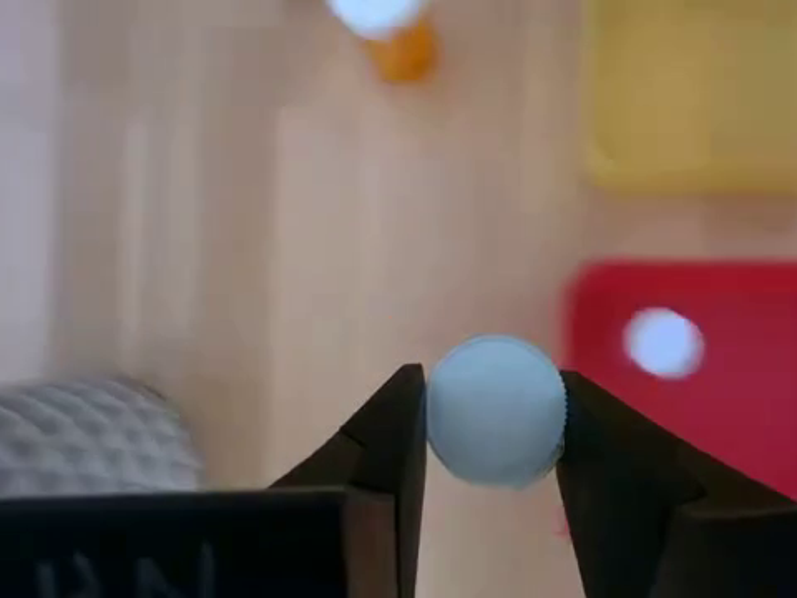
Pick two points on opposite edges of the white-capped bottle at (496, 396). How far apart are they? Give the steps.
True span: about 2.8 cm
Edge pixels: (492, 486), (500, 335)
Apparent span = sqrt((500 - 492)^2 + (486 - 335)^2) = 151 px
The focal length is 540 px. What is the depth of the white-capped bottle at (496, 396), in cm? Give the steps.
Distance from the camera = focal length * true span / apparent span = 540 * 2.8 / 151 = 10.0 cm
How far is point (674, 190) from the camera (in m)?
0.283
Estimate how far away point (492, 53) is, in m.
0.295
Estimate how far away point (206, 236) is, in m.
0.312
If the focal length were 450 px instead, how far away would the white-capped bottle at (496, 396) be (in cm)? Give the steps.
Distance from the camera = focal length * true span / apparent span = 450 * 2.8 / 151 = 8.3 cm
